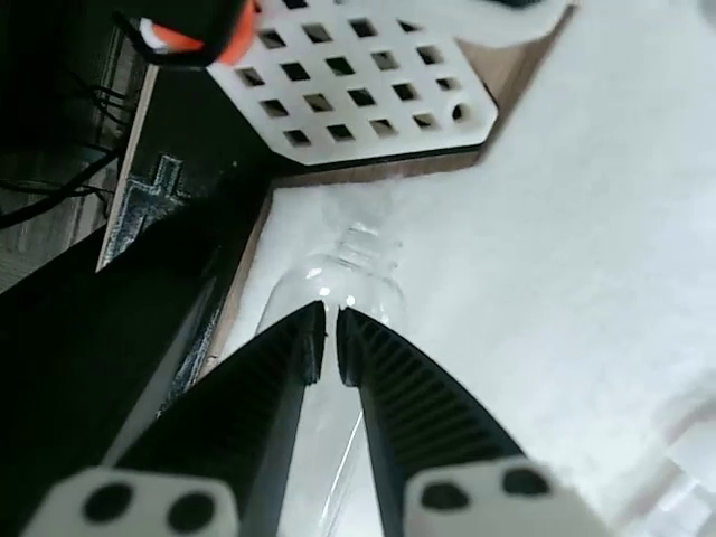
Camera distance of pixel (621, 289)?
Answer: ~0.160 m
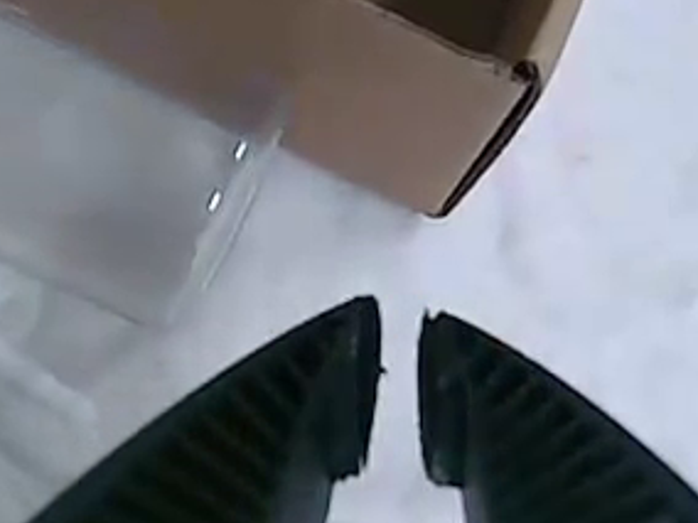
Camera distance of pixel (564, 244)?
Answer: ~0.210 m
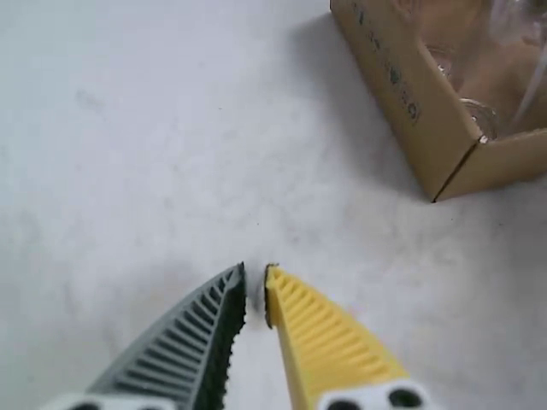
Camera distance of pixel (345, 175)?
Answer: ~0.200 m
